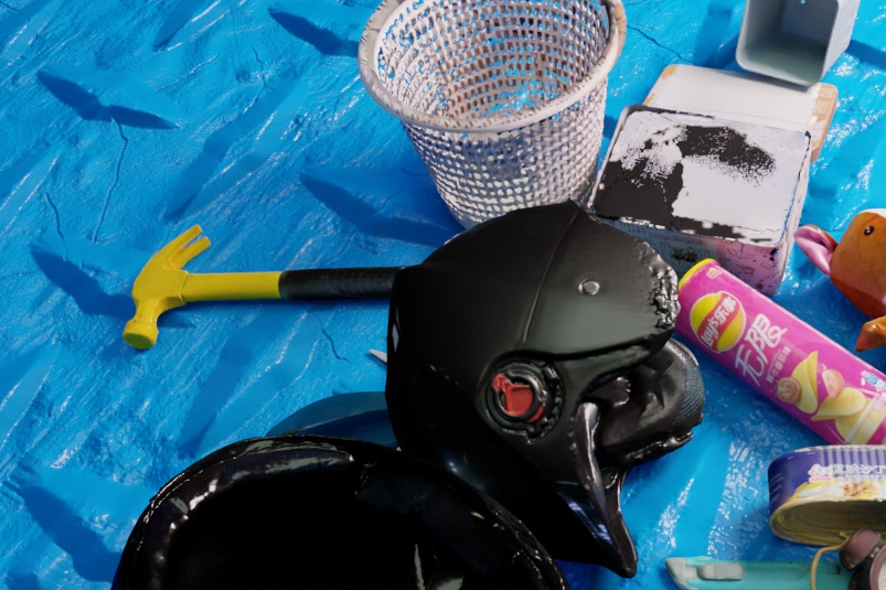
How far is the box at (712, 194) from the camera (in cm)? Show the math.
Opposite edges: (741, 73), (679, 271)
True size: about 19.4 cm
Size in the image = sqrt((741 - 679)^2 + (271 - 73)^2) = 207 px
Focal length: about 1010 px
Depth = focal length * true size / size in the image = 1010 * 19.4 / 207 = 94.7 cm
